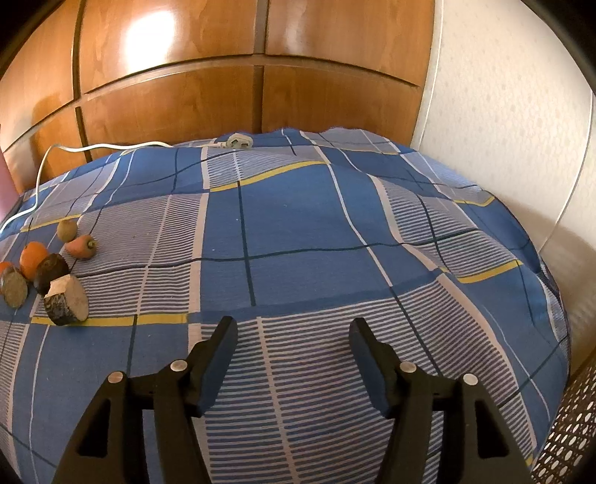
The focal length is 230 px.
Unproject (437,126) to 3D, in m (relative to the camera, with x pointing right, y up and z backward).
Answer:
(0.345, 0.319, -0.396)

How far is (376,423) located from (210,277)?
0.13 m

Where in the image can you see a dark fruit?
(50, 270)

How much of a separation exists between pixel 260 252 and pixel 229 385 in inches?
3.87

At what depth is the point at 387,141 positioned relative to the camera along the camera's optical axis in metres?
0.40

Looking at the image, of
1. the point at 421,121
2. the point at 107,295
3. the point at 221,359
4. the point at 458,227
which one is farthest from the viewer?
the point at 421,121

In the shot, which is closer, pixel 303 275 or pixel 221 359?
pixel 221 359

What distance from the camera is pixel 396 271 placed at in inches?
6.45

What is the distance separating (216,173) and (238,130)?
223mm

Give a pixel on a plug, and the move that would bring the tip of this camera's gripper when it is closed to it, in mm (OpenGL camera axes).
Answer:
(238, 142), offset (-79, 208, -166)

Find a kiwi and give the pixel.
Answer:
(67, 229)

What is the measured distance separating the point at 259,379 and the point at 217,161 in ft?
0.76

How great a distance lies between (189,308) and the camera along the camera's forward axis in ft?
0.42

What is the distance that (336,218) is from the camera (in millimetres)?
209

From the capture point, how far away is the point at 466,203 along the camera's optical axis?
282mm

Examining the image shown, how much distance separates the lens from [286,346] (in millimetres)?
118

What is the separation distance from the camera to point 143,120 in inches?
12.36

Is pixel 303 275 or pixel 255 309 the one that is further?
pixel 303 275

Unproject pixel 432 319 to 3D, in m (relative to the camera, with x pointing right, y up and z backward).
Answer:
(0.094, -0.040, -0.131)

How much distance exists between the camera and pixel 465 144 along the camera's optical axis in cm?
34.1
